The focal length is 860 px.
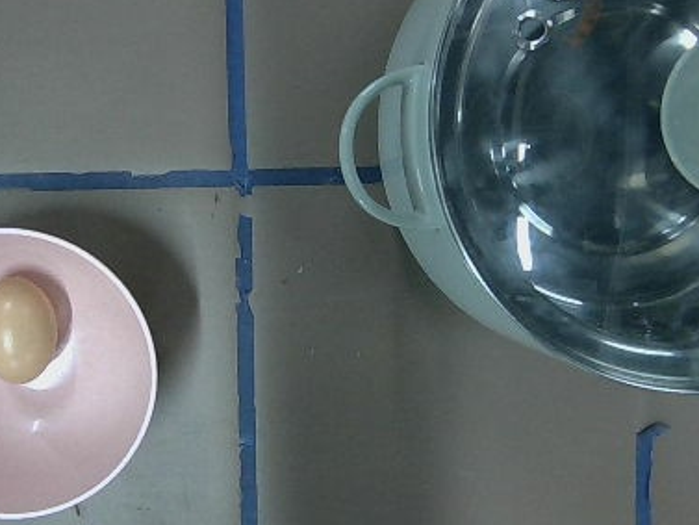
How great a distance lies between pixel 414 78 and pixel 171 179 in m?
0.172

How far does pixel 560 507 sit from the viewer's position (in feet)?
1.749

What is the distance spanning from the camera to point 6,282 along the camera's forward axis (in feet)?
1.484

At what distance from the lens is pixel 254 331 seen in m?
0.498

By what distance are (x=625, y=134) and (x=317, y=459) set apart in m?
0.250

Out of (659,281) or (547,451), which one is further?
(547,451)

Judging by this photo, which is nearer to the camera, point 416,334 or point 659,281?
point 659,281

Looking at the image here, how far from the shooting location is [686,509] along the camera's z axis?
0.543 metres

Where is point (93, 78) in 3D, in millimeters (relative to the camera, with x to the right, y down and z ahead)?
(-144, -103, 472)

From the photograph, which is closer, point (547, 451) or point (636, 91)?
point (636, 91)

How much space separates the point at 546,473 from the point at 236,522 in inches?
7.37

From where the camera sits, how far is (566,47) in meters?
0.454

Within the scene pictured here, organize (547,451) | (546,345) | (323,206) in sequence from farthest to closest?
1. (547,451)
2. (323,206)
3. (546,345)

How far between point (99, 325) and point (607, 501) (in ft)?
1.050

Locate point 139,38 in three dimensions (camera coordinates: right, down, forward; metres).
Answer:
(-0.117, -0.126, 0.473)

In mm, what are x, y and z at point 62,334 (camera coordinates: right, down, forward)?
(-163, 41, 476)

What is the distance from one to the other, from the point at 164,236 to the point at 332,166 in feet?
0.344

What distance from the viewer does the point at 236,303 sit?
1.625 feet

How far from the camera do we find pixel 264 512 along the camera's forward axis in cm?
51.0

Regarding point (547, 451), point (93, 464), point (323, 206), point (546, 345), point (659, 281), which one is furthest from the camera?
point (547, 451)

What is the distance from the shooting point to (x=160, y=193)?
483mm

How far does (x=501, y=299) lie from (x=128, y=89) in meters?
0.241

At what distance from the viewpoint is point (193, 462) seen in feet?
1.647
